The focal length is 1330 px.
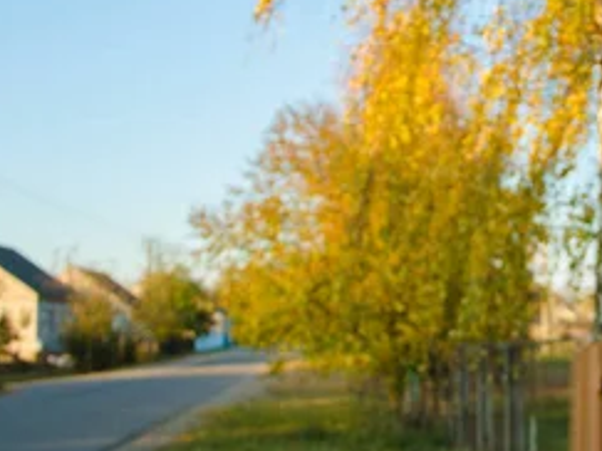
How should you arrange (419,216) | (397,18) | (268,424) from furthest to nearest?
(268,424) > (419,216) > (397,18)

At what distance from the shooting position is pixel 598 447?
28.6ft

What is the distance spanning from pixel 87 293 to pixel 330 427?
57143 mm

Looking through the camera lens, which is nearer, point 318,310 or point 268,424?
point 318,310

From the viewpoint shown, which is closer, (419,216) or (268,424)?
(419,216)

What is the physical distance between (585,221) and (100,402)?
1033 inches

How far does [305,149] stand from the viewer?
23317 mm

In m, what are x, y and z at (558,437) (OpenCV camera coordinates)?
(4.48, 3.71, 22.82)

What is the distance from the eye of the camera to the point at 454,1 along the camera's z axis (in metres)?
8.76

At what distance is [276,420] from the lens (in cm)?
2594

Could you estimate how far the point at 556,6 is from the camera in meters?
7.93

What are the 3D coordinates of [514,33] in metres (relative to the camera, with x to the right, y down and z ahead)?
(1.38, -1.26, 8.58)

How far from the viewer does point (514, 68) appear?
8521 millimetres

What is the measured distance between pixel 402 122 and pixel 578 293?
2.16 metres

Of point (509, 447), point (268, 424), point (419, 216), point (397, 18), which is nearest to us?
point (397, 18)

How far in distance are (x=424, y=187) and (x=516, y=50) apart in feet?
28.9

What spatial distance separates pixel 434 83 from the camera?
30.3 feet

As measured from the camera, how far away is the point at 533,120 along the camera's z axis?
8770 mm

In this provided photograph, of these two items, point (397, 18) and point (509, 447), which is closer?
point (397, 18)

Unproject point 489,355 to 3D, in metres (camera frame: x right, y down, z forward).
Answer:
(2.13, 1.48, 14.91)

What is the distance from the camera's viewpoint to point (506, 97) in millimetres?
8633

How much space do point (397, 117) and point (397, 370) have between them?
37.8 feet

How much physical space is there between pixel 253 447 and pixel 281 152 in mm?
6178
